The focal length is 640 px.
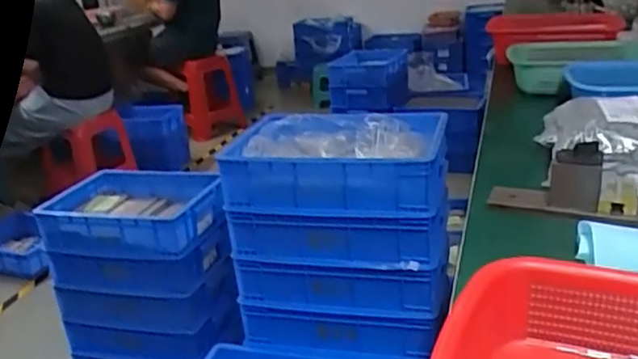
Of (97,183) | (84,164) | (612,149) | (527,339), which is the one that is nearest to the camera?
(527,339)

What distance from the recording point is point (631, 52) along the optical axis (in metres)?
1.216

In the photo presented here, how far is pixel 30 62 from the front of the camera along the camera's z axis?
7.899 ft

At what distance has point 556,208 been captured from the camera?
2.500 feet

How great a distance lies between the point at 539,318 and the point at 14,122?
2430mm

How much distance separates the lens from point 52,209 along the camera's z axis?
1549 millimetres

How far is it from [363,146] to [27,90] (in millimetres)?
1732

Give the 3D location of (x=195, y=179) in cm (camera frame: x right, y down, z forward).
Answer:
(-32.9, -0.1, 168.7)

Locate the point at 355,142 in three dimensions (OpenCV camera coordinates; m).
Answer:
(0.075, -0.075, 1.291)

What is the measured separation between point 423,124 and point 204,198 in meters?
0.603

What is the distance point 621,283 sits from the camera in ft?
1.641

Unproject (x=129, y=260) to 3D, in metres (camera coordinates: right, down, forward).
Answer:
(-0.448, 0.192, 1.504)

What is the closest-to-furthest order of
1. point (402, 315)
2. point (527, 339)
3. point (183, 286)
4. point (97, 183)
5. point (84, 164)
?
1. point (527, 339)
2. point (402, 315)
3. point (183, 286)
4. point (97, 183)
5. point (84, 164)

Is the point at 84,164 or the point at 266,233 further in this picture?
the point at 84,164

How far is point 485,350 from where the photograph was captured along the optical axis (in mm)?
489

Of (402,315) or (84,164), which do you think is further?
(84,164)

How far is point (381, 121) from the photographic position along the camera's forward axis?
4.239ft

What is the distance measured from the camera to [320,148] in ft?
4.262

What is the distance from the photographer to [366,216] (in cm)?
113.3

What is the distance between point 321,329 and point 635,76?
0.732m

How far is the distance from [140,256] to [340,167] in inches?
24.71

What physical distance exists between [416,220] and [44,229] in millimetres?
949

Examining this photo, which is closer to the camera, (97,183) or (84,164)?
(97,183)
